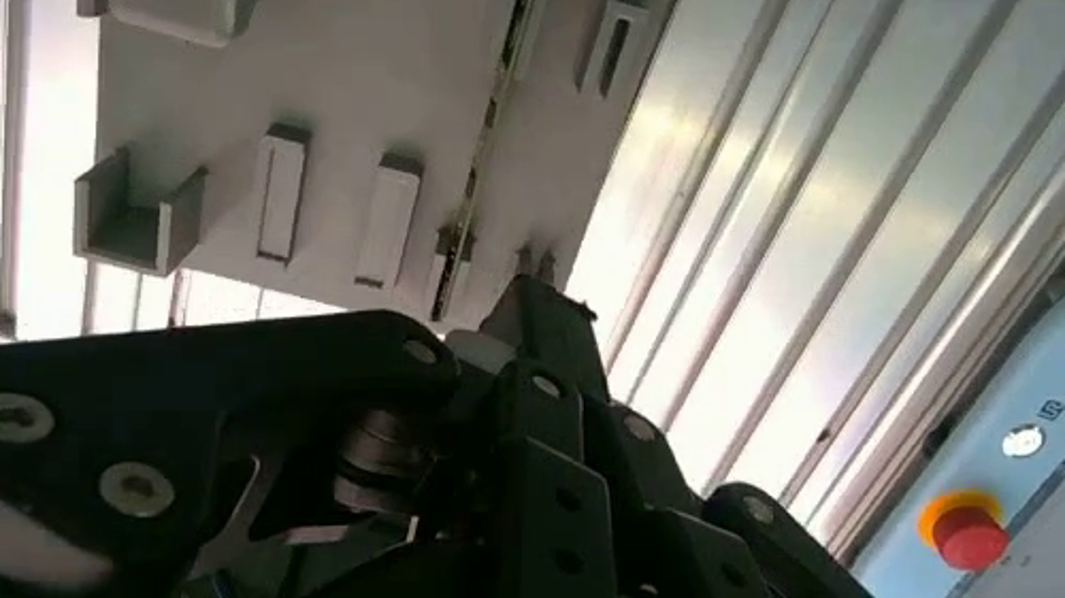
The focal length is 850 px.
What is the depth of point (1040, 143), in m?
0.34
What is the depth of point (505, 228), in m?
0.36
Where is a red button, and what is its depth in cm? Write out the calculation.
Pixel: (972, 541)
Edges: (944, 514), (992, 562)
Apparent size = √((992 - 944)² + (562 - 514)²) = 68 px
Actual size ≈ 3.0 cm
Depth = focal length × actual size / apparent size = 850 × 3.0 / 68 = 37.5 cm
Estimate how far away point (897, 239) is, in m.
0.36
